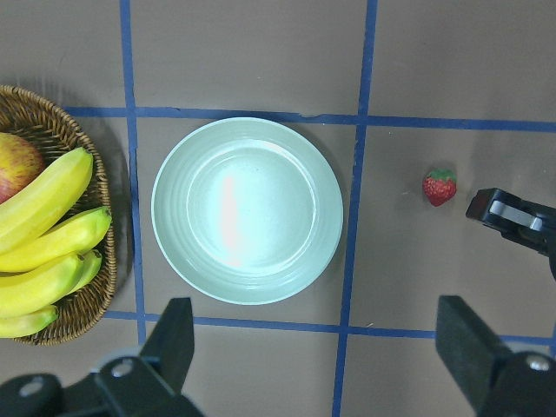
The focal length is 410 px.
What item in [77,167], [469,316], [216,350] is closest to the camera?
[469,316]

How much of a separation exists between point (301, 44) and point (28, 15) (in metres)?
0.28

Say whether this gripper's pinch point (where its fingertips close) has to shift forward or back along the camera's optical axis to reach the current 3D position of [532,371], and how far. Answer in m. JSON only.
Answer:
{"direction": "back", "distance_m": 0.064}

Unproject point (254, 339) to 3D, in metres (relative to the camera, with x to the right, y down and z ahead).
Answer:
(-0.035, 0.155, 0.479)

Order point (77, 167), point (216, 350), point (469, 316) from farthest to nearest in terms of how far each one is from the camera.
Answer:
point (216, 350)
point (77, 167)
point (469, 316)

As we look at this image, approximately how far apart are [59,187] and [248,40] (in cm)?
22.5

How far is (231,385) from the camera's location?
0.50 metres

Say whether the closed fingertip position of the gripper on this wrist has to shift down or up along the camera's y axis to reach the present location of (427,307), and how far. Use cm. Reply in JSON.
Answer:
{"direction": "down", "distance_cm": 7.4}

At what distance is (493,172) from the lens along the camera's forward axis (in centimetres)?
41.6

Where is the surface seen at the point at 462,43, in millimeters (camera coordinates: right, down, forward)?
(170, -157, 388)

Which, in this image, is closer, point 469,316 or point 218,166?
point 469,316

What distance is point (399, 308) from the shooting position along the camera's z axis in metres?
0.46

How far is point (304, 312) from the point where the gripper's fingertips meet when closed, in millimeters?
318

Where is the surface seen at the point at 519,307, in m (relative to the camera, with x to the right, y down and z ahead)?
(0.260, 0.112, 0.451)

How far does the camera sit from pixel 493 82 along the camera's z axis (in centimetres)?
39.5

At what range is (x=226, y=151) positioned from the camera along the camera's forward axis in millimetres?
416

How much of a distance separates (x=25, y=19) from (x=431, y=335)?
1.798 feet

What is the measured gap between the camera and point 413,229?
0.43m

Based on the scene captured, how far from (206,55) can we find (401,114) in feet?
0.67

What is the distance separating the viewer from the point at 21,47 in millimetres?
413

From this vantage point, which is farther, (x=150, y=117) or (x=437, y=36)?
(x=150, y=117)

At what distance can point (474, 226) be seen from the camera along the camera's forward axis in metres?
0.43

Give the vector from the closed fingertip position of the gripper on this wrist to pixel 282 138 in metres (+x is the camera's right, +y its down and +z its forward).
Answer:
(-0.014, -0.107, 0.243)

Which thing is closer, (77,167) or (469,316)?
(469,316)

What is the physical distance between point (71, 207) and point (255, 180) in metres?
0.18

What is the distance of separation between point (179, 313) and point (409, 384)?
0.43m

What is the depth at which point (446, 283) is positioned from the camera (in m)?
0.45
